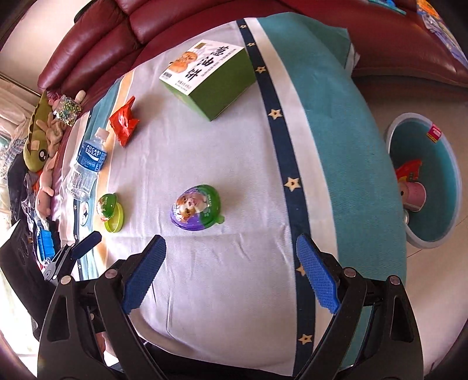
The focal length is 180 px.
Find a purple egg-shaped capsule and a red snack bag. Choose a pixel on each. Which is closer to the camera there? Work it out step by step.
Purple egg-shaped capsule: at (196, 208), depth ~ 18.5 cm
Red snack bag: at (125, 123), depth ~ 27.3 cm
Depths: 18.5 < 27.3
Answer: purple egg-shaped capsule
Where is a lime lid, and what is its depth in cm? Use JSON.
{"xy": [115, 224], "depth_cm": 25.2}
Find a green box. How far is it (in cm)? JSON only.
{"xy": [208, 78], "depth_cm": 17.5}
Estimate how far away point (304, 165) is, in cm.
17.7
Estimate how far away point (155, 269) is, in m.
0.093
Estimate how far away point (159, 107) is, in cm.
28.2
